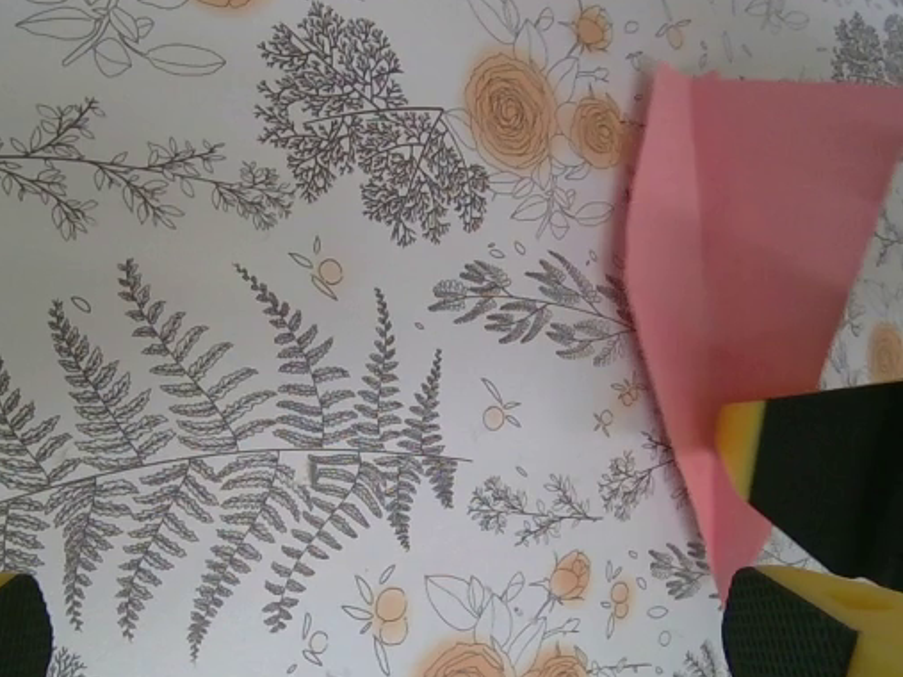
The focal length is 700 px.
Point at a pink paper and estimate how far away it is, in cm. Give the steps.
Location: (763, 177)
Edges: (628, 278), (829, 344)
Apparent size = √((829 - 628)² + (344 - 278)²) = 212 px
Real size ≈ 7.3 cm
Depth = focal length · real size / apparent size = 700 · 7.3 / 212 = 24.1 cm
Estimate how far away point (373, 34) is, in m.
0.21
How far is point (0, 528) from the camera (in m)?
0.16
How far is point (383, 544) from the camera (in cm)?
20.6
